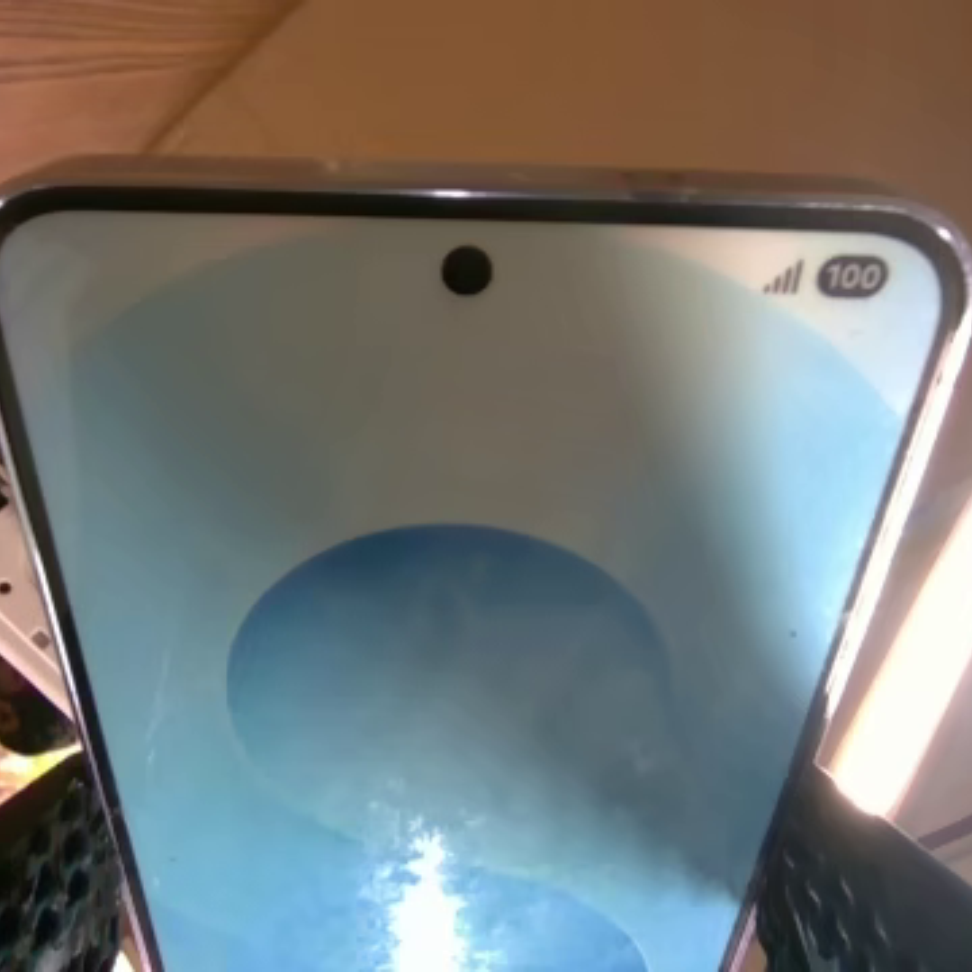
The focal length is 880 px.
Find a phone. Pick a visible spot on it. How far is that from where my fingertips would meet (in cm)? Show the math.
Where the fingertips would meet: pixel (435, 798), depth ≈ 9.5 cm
Phone: pixel (471, 433), depth ≈ 7.3 cm
Forward = object depth - fingertip depth = 7.3 - 9.5 = -2.2 cm
Right of the fingertips ≈ 0.3 cm
Down from the fingertips ≈ -3.8 cm
Total distance = √(forward² + right² + down²) = √((-2.2)² + 0.3² + (-3.8)²) = 4.4 cm
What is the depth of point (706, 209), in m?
0.064
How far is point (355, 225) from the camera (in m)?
0.065
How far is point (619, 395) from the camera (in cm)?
7.1
